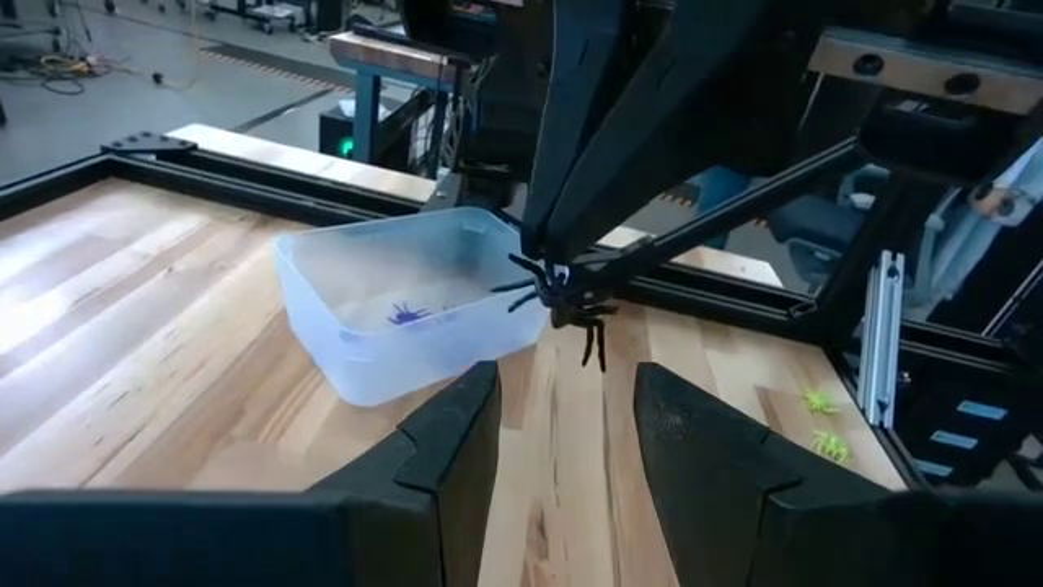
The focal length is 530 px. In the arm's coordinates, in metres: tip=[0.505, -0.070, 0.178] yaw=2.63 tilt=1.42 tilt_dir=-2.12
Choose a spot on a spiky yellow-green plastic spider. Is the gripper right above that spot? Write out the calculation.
Spiky yellow-green plastic spider: pixel (827, 439)
Spot straight below the gripper: below the picture
Offset right in the picture ≈ 0.264 m
Offset up in the picture ≈ 0.216 m
Picture right, in the arm's axes = (cos(yaw), sin(yaw)) = (cos(2.63), sin(2.63)) = (-0.872, 0.490)
Picture up, in the arm's axes = (-sin(yaw), cos(yaw)) = (-0.490, -0.872)
Move = offset right × picture right + offset up × picture up = 0.264 × (-0.872, 0.490) + 0.216 × (-0.490, -0.872) = (-0.336, -0.059) m
Target = tip + move = (0.505, -0.070) + (-0.336, -0.059) = (0.169, -0.129) m
Length of the move = √((-0.336)² + (-0.059)²) = 0.341 m
Lined up (within 0.02 m)? 0.341 ≥ 0.02, so no
